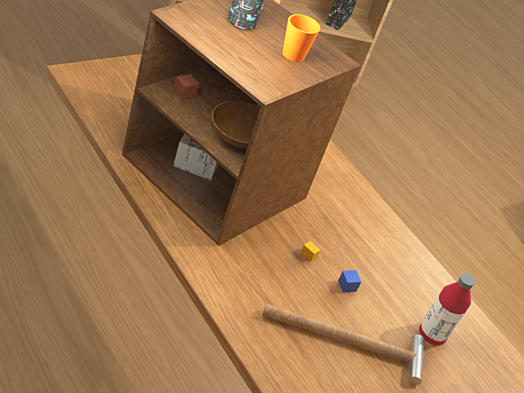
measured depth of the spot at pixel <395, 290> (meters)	1.8
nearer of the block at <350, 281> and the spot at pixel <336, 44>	block at <350, 281>
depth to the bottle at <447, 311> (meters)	1.7
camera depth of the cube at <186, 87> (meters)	1.8
